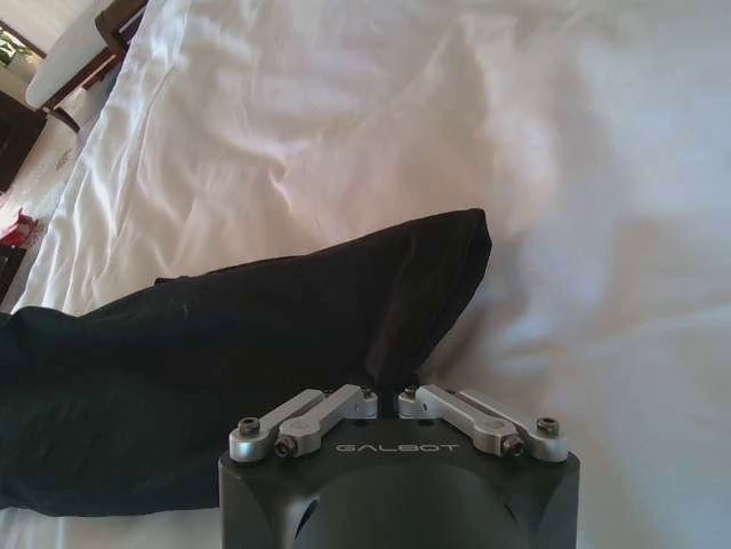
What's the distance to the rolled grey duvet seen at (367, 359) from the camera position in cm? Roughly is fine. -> There isn't a rolled grey duvet in this view.
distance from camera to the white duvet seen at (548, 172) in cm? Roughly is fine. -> It's roughly 23 cm from the lens.
